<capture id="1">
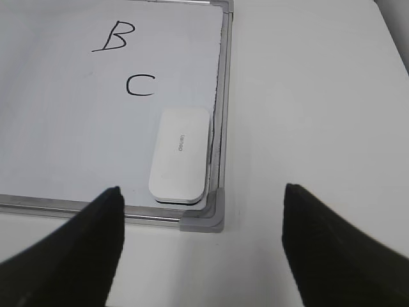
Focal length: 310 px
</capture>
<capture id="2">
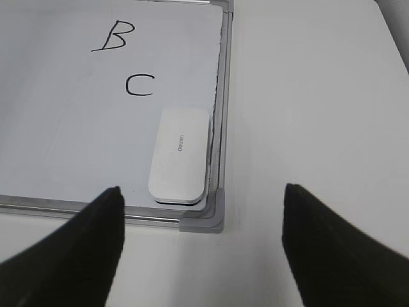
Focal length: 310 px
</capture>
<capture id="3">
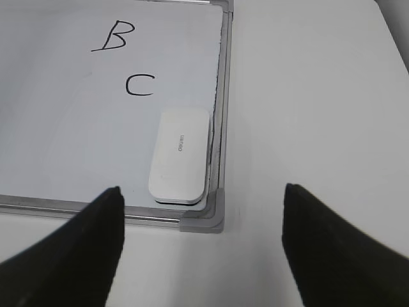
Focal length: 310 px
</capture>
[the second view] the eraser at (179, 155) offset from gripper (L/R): 2 cm left
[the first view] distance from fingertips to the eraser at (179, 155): 24 cm
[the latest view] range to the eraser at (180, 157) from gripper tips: 24 cm
